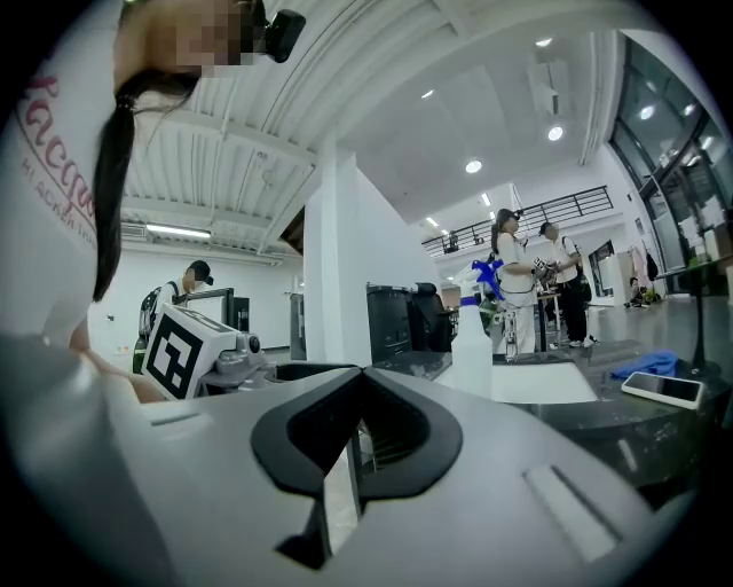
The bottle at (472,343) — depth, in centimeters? 27.6 cm
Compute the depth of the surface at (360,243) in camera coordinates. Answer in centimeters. 121.2 cm
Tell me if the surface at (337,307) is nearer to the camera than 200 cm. yes
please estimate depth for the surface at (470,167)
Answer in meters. 4.028 m
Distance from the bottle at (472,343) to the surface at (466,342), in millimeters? 11 mm
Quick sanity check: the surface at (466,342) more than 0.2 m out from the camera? yes
